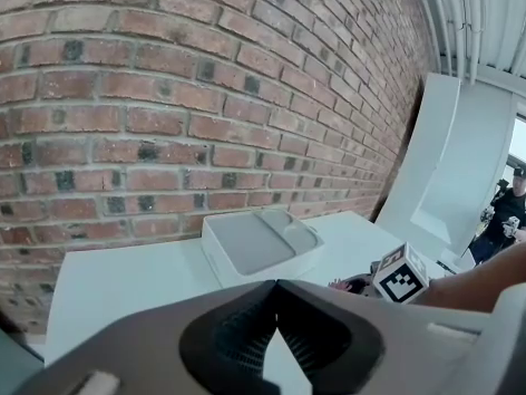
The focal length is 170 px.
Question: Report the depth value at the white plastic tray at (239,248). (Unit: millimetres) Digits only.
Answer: 323

